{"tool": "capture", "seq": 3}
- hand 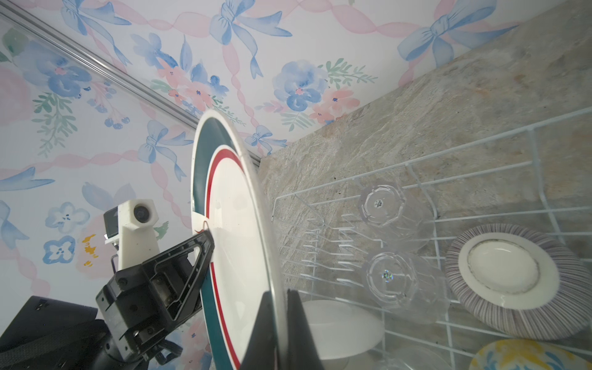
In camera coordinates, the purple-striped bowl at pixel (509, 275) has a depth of 198 mm.
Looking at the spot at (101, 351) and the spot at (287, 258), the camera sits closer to the spot at (101, 351).
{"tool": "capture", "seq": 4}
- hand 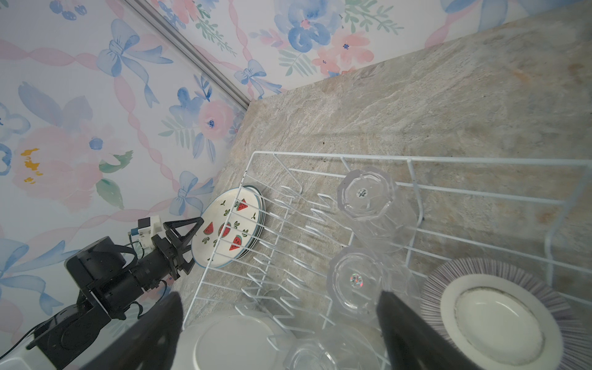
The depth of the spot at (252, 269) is 465 mm.
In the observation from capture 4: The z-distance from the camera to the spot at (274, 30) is 498 mm.
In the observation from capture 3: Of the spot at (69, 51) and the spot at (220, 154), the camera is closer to the spot at (220, 154).
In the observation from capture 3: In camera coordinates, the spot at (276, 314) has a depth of 72 mm.
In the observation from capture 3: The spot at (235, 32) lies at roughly 476 mm from the camera.
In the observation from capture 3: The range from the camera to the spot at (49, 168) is 518 mm.
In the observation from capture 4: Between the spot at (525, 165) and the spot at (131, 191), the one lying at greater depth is the spot at (131, 191).
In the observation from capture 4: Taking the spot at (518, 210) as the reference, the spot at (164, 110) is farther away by 411 mm.
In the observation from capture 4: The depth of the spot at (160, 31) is 610 mm.
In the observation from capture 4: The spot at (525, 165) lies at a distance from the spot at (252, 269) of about 460 mm.
